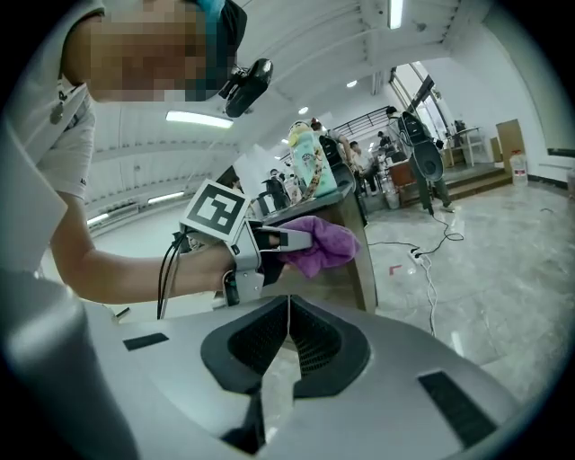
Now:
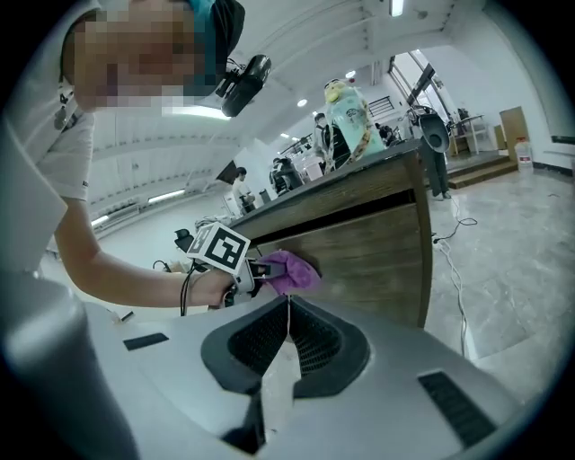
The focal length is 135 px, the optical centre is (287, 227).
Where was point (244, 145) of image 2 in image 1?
[244, 152]
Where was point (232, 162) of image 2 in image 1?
[231, 167]
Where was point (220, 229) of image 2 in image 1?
moved
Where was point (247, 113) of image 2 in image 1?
[246, 122]
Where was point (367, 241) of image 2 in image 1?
hidden
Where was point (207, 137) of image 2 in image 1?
[208, 143]
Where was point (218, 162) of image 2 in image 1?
[218, 166]
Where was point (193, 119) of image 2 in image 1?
[194, 126]
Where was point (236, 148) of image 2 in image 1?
[236, 154]
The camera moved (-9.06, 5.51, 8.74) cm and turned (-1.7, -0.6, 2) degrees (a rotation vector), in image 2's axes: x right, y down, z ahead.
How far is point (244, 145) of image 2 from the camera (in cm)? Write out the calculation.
In image 1: (244, 152)
Lens distortion: too large to triangulate
Depth by eye ≈ 325.5 cm
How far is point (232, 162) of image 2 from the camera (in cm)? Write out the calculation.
In image 1: (231, 167)
Lens distortion: too large to triangulate
Depth by eye ≈ 383.7 cm
